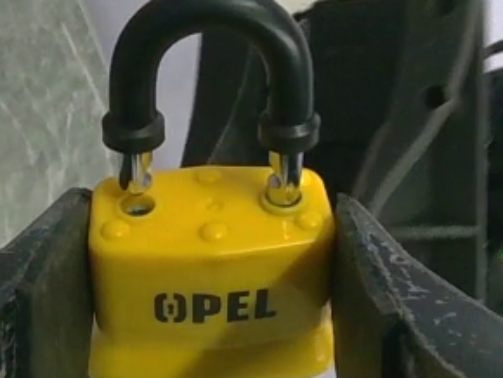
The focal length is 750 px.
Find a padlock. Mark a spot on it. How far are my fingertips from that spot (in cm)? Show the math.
Where the fingertips would meet: at (222, 208), depth ≈ 14.9 cm
Padlock: at (210, 236), depth ≈ 12.6 cm
Ahead = object depth - fingertip depth = 12.6 - 14.9 = -2.3 cm
Right of the fingertips ≈ -0.1 cm
Down from the fingertips ≈ 0.2 cm
Total distance = √(ahead² + right² + down²) = √((-2.3)² + (-0.1)² + 0.2²) = 2.3 cm
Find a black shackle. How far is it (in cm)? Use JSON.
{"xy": [202, 7], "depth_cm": 11.5}
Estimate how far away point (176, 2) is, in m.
0.115
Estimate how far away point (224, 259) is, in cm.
12.4
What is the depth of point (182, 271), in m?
0.124
